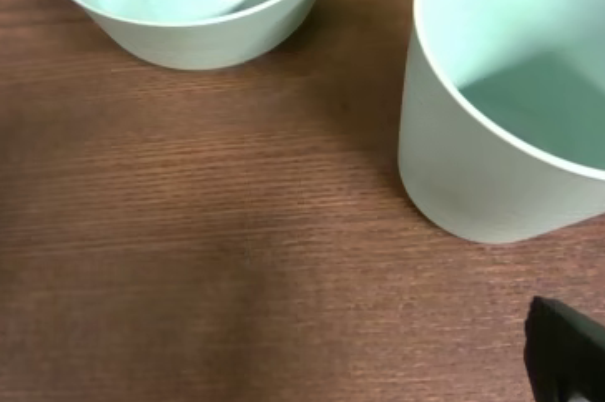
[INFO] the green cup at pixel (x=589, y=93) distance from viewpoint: 17 centimeters.
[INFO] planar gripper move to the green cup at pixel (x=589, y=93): 11 centimeters right, 1 centimeter up.
